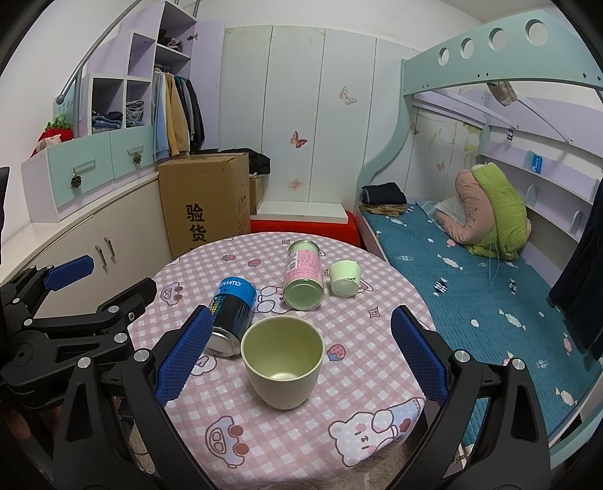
Length of the straight line joining the spot at 269,382 and the spot at 189,144 (cm)? No need to be exact.
Answer: 149 cm.
Could you check if the spot at 269,382 is closer to the camera than 11 cm? Write 1 for yes and 0 for no.
Answer: 0
Find the depth of the spot at 189,144. In cm, please. No need to be exact.
Answer: 126 cm.
